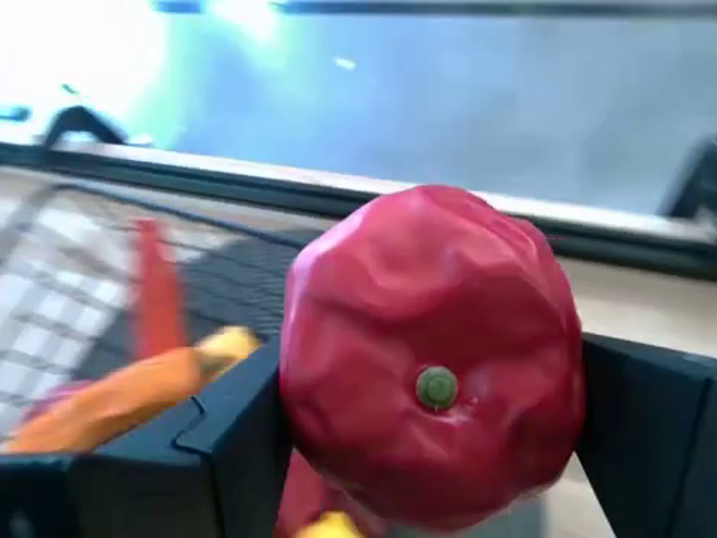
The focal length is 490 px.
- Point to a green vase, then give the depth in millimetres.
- I don't see the green vase anywhere in the frame.
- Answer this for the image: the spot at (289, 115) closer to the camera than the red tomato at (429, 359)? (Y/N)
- N
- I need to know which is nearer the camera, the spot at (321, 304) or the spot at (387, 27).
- The spot at (321, 304)
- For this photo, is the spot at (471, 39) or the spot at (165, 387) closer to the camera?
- The spot at (165, 387)
